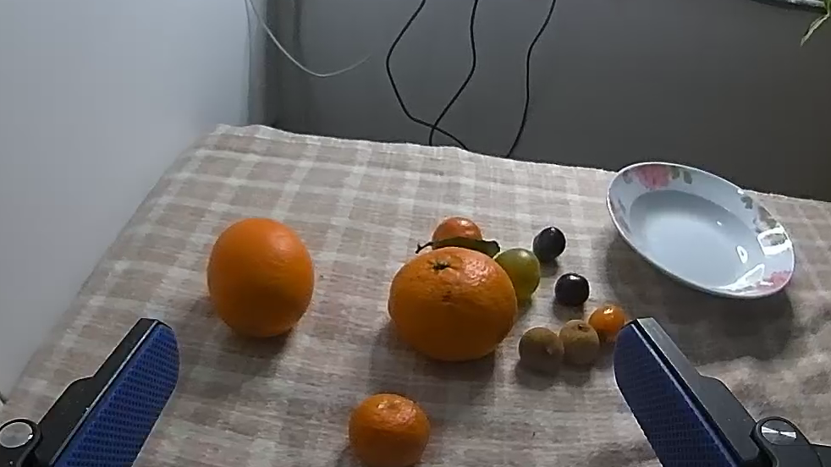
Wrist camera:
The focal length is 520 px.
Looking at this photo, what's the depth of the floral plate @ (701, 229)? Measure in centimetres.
41.5 centimetres
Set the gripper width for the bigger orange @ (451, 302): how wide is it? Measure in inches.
2.9 inches
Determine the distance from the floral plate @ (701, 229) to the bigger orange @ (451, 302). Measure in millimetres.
282 millimetres
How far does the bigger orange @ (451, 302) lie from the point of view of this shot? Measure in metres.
0.279 metres
